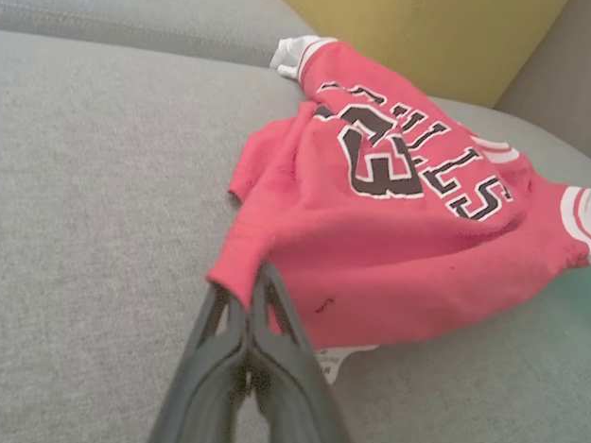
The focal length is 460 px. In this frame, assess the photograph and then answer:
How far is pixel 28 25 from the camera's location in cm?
47.7

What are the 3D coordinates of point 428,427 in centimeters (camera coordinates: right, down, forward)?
(5.7, 8.8, 20.0)

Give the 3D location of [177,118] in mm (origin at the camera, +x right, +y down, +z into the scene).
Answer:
(-77, -68, 298)

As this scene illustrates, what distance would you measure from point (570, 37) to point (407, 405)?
0.825 m

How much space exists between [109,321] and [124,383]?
0.026 m

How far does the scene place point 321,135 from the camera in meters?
0.246

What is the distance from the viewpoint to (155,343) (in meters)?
0.171

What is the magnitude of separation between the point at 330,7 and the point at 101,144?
672mm

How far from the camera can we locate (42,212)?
19.4cm

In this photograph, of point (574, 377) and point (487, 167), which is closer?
point (574, 377)

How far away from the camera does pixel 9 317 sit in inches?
6.05

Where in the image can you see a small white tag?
(335, 359)

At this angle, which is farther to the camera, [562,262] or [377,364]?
[562,262]

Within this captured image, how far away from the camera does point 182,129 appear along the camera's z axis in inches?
11.37

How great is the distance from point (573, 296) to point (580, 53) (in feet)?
2.073

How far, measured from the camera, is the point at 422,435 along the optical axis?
19.5cm

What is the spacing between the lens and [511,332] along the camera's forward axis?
26.9 cm

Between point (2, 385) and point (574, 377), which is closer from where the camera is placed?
point (2, 385)
